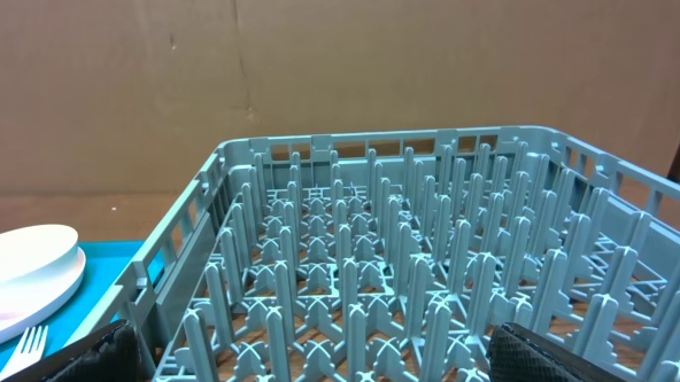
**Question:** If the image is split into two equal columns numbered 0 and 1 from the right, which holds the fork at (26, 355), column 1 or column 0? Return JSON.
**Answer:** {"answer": "column 1"}

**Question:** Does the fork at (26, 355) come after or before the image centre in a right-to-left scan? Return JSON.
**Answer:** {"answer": "after"}

